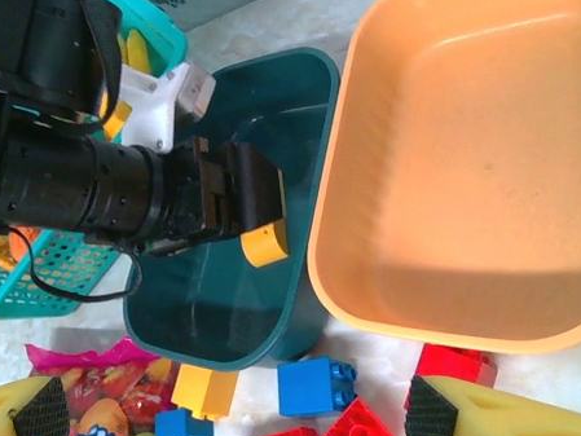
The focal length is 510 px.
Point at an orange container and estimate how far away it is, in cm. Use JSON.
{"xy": [469, 140], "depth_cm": 34.1}
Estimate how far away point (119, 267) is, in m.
0.539
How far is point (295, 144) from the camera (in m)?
0.440
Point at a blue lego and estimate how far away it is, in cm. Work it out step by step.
Pixel: (313, 386)
Opposite edges: (278, 387), (355, 387)
Span in the image = 355 - 278 = 77 px
True span ≈ 4.8 cm
Distance = focal length × true span / span in the image = 510 × 4.8 / 77 = 31.8 cm
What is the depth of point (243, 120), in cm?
48.2
